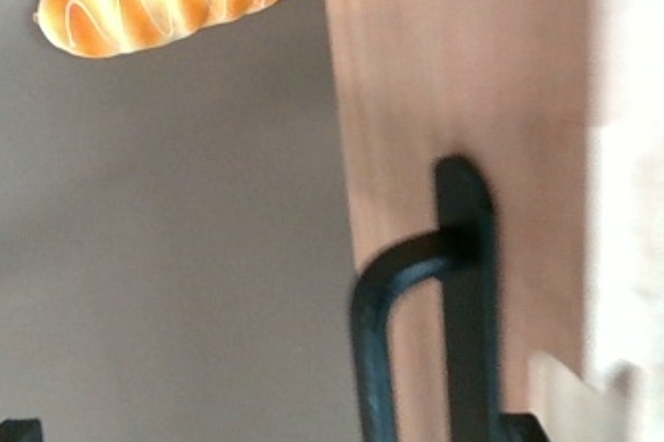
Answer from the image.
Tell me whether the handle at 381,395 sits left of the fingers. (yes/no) No.
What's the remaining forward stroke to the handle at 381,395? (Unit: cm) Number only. 3.7
